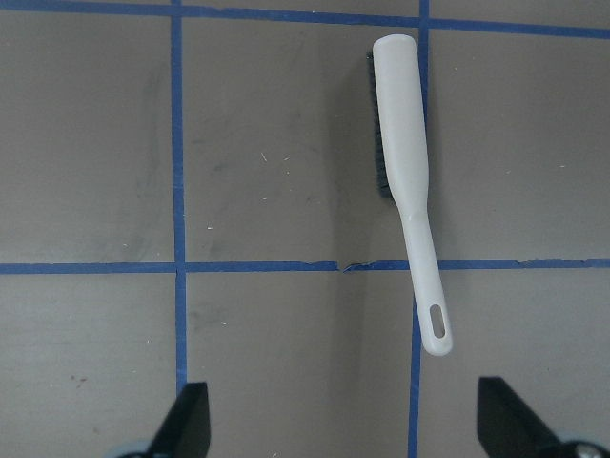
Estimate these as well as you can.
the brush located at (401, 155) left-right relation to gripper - right
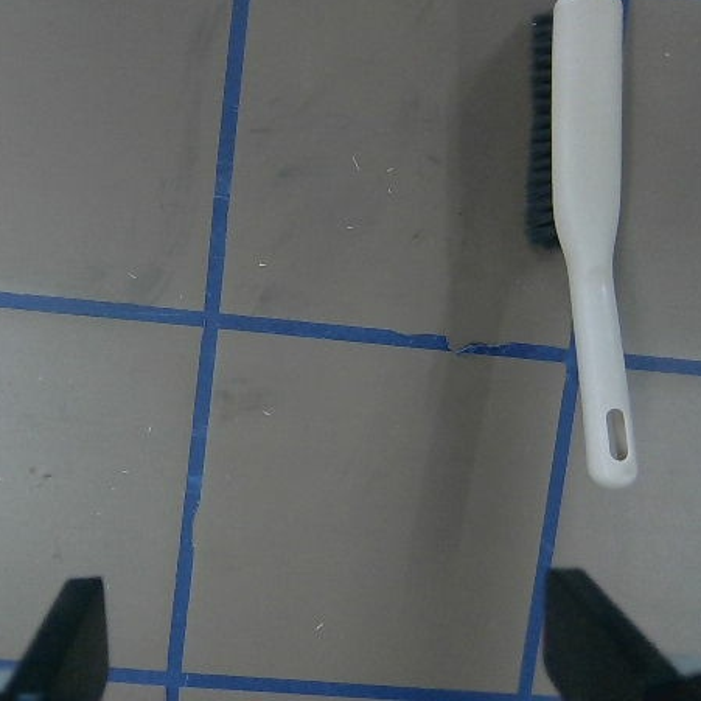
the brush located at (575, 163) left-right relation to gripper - right
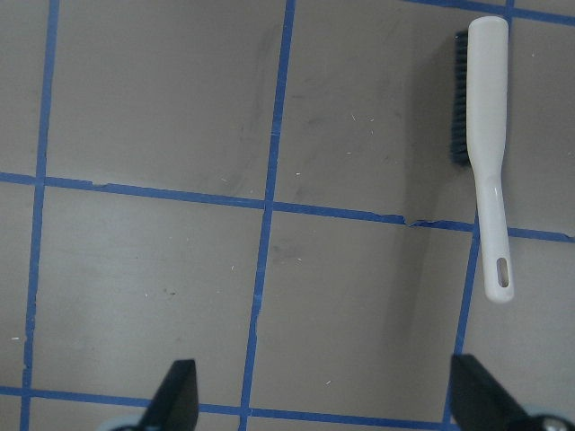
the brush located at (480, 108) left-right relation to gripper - right
